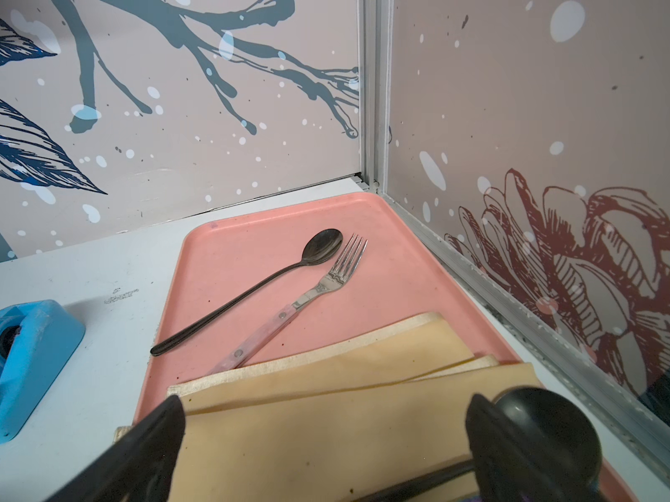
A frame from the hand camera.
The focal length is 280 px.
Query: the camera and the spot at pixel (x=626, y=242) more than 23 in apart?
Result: no
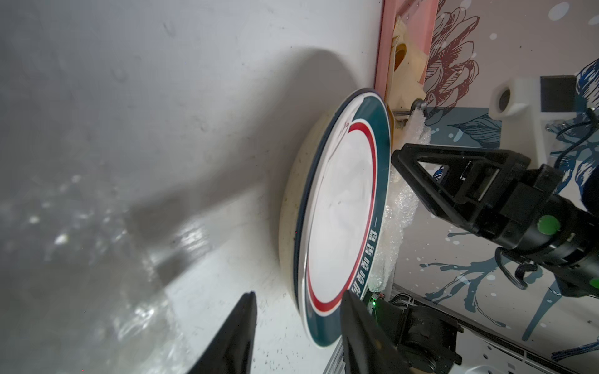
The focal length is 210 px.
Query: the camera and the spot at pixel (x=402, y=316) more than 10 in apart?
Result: yes
